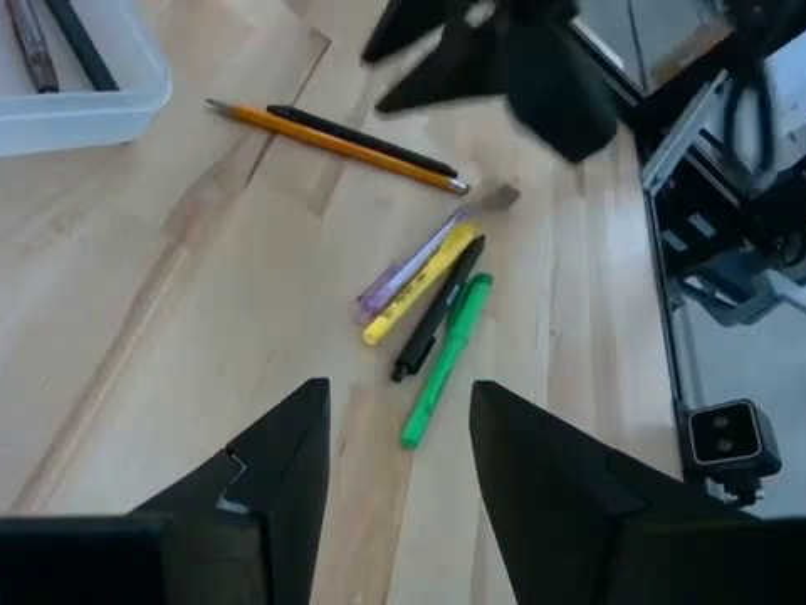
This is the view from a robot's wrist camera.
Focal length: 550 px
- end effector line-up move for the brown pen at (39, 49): left: 14.6 cm; up: 8.1 cm
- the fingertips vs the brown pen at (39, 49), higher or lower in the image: lower
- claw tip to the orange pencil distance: 23.1 cm
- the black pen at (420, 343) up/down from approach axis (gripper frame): down: 6.1 cm
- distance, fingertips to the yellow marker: 27.0 cm
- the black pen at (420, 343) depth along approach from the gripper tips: 16.8 cm
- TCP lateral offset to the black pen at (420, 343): right: 2.6 cm
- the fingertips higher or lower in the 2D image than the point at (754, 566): higher
